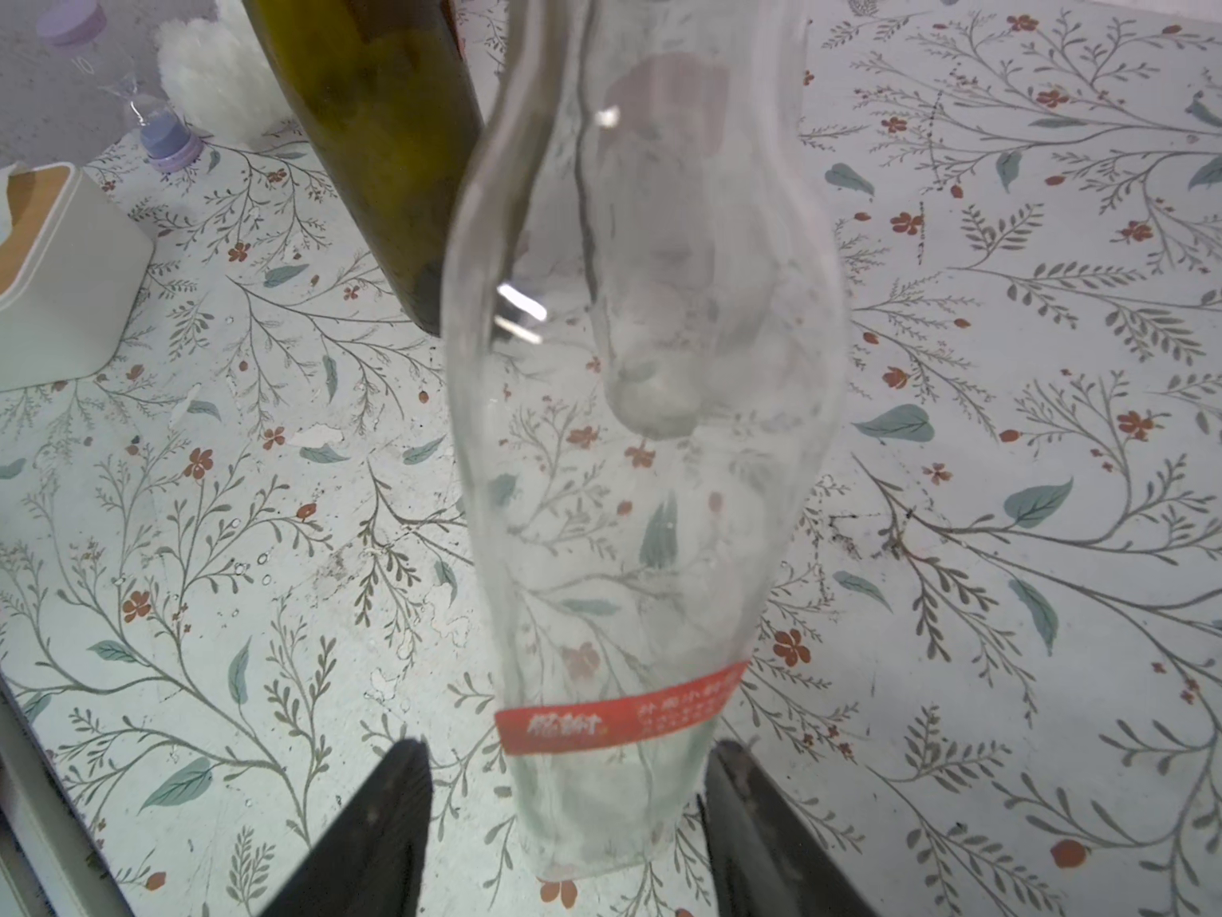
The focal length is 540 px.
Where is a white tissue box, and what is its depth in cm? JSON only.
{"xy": [11, 317], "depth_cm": 31.7}
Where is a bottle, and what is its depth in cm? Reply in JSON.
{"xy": [368, 65], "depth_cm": 20.2}
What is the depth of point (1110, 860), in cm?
18.3
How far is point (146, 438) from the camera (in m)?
0.333
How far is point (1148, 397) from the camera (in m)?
0.247
